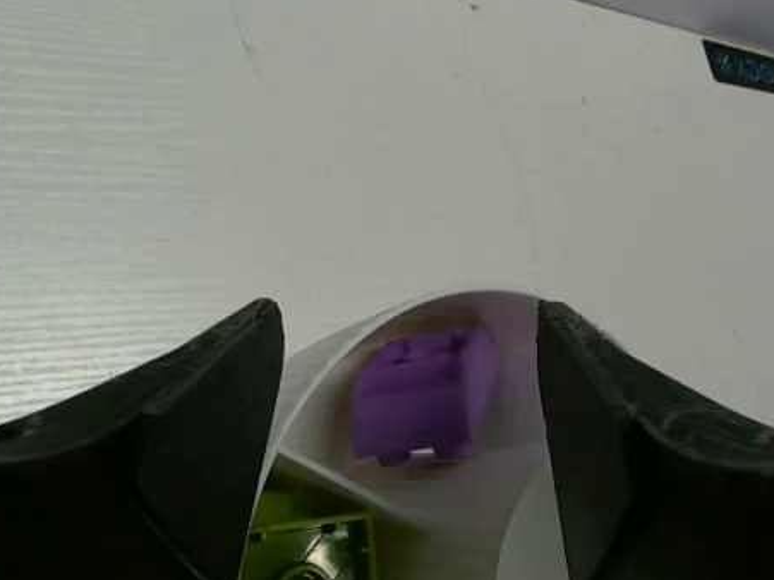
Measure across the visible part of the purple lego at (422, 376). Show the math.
Real size ≈ 2.9 cm
Edge pixels: (419, 336), (429, 449)
Apparent size = √((429 - 419)² + (449 - 336)²) = 113 px
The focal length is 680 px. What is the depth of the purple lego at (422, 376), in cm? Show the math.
Depth = focal length · real size / apparent size = 680 · 2.9 / 113 = 17.5 cm
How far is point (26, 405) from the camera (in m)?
0.20
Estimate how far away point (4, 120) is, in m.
0.22
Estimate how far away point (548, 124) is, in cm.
35.9
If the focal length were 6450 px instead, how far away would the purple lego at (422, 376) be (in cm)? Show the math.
Depth = focal length · real size / apparent size = 6450 · 2.9 / 113 = 165.5 cm
